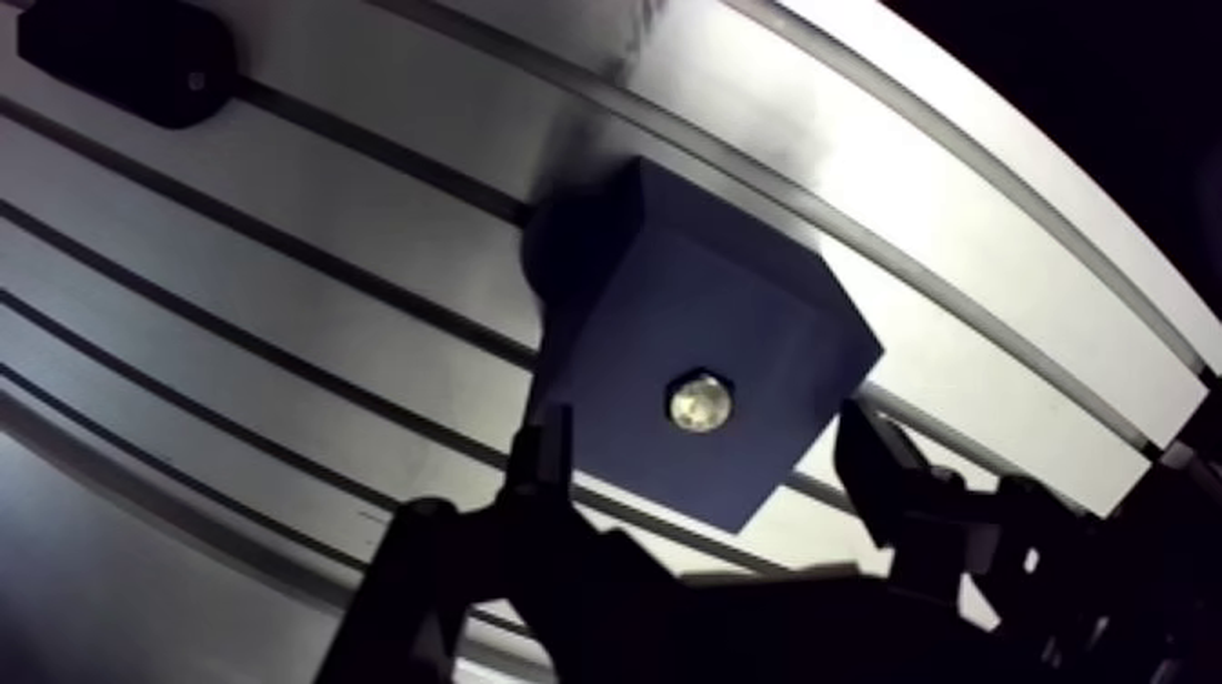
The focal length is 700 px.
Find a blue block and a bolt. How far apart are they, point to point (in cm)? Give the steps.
Blue block: at (637, 310), depth ≈ 17.2 cm
Bolt: at (697, 401), depth ≈ 18.2 cm
Gap in the image plane ≈ 2.9 cm
Depth gap = 18.2 − 17.2 = 1.0 cm
Total distance = √(gap in the image plane² + depth gap²) = √(2.9² + 1.0²) = 3.1 cm
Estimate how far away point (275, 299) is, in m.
0.256
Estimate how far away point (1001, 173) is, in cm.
22.2
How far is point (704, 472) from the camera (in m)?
0.195
